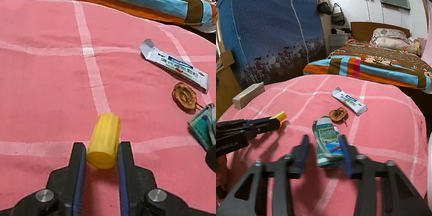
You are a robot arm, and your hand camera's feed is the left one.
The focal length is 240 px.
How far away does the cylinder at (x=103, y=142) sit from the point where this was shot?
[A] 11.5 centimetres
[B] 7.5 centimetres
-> A
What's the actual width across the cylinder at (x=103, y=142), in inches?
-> 0.6 inches
